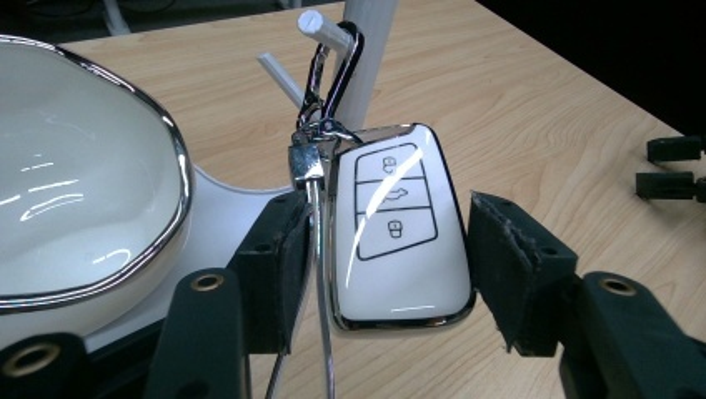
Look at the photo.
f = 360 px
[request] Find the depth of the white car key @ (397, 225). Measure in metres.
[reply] ~0.094 m
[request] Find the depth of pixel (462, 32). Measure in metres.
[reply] ~0.484 m
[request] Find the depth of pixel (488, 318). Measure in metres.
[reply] ~0.235 m
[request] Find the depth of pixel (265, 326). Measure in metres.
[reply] ~0.075 m
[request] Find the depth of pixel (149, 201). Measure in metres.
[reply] ~0.210 m
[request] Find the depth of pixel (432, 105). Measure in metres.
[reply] ~0.368 m
